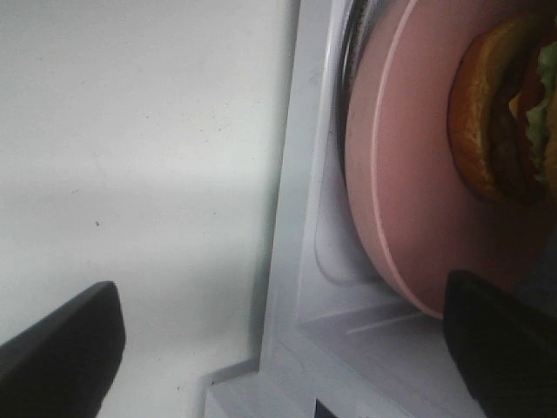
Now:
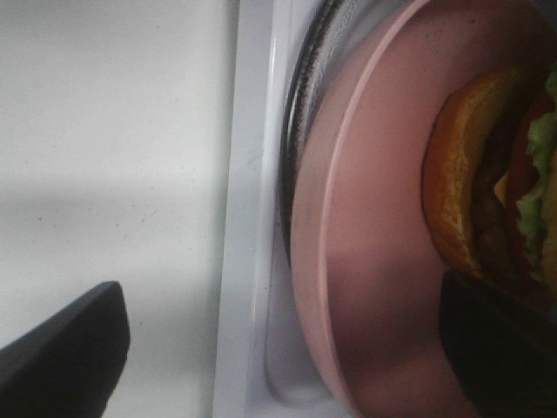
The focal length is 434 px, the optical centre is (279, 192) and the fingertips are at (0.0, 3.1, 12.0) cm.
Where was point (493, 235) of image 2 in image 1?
[505, 146]
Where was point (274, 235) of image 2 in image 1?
[328, 139]
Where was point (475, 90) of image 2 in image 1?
[497, 29]
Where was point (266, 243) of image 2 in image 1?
[322, 144]
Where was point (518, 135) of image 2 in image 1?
[530, 62]
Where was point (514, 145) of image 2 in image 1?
[527, 69]
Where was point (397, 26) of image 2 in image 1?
out of view
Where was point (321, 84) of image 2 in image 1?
[373, 16]
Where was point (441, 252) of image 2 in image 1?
[462, 173]
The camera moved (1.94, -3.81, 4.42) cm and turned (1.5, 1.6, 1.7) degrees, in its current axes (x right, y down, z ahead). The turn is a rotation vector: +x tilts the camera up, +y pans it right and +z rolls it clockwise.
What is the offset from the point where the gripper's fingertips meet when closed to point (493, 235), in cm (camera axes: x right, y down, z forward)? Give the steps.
Same point in image 1: (505, 146)
Lens distortion: small
Without the rotation = (505, 146) rotated by (-1.5, -1.6, -1.7) degrees = (488, 152)
Parallax in y = 152 - 235 = -83 px
Pixels from centre = 152 - 192 = -40 px
Depth = (focal length × move down - pixels from centre × move ahead) / parallax = (434 × (-3.81) - (-40) × 4.42) / (-83) = (-1653.54 - (-176.8)) / (-83) = -1476.74 / (-83) = 17.8 cm
Right of the camera = (x - centre x) × depth / focal length = (493 - 279) × 17.8 / 434 = 8.8 cm
Down from the camera = (y - centre y) × depth / focal length = (235 - 192) × 17.8 / 434 = 1.8 cm
From the fingertips = (right, down, depth) - fingertips = (8.8, 1.8, 17.8) - (0.0, 3.1, 12.0) = (8.8, -1.3, 5.8) cm
Between the fingers? no
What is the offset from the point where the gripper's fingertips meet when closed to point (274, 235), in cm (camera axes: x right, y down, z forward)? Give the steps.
Same point in image 1: (328, 139)
Lens distortion: small
Without the rotation = (328, 139) rotated by (-1.5, -1.6, -1.7) degrees = (314, 149)
Parallax in y = 149 - 235 = -86 px
Pixels from centre = 149 - 192 = -43 px
Depth = (focal length × move down - pixels from centre × move ahead) / parallax = (434 × (-3.81) - (-43) × 4.42) / (-86) = (-1653.54 - (-190.06)) / (-86) = -1463.48 / (-86) = 17.0 cm
Right of the camera = (x - centre x) × depth / focal length = (274 - 279) × 17.0 / 434 = -0.2 cm
Down from the camera = (y - centre y) × depth / focal length = (235 - 192) × 17.0 / 434 = 1.7 cm
From the fingertips = (right, down, depth) - fingertips = (-0.2, 1.7, 17.0) - (0.0, 3.1, 12.0) = (-0.2, -1.4, 5.0) cm
Between the fingers? no
